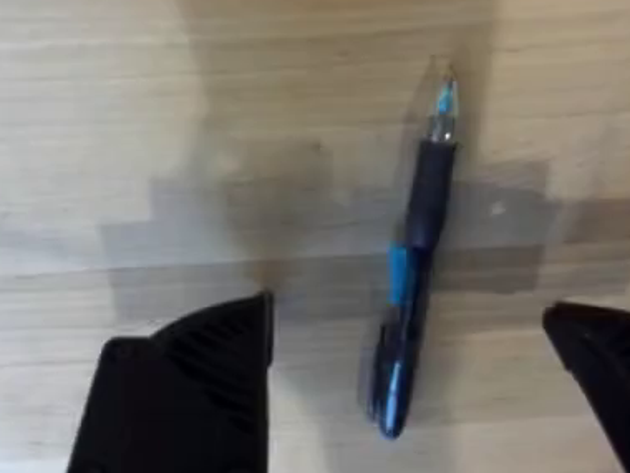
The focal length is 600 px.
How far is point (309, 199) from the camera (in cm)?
18.7
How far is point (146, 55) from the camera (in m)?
0.159
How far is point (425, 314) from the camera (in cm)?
21.0
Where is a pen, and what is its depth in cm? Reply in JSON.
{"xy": [400, 341], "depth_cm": 21.2}
